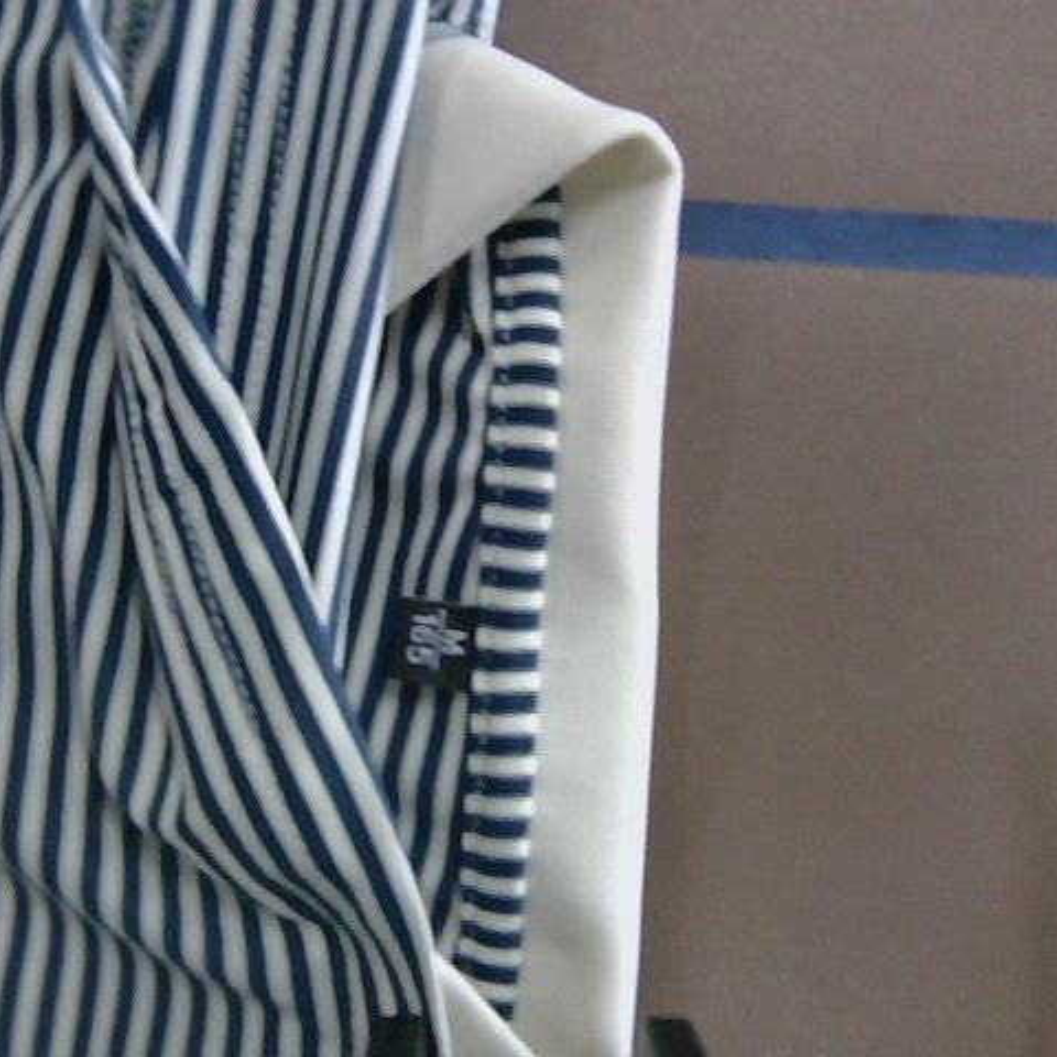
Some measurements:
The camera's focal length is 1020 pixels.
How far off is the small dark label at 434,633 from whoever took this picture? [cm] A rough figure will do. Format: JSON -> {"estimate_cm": 17}
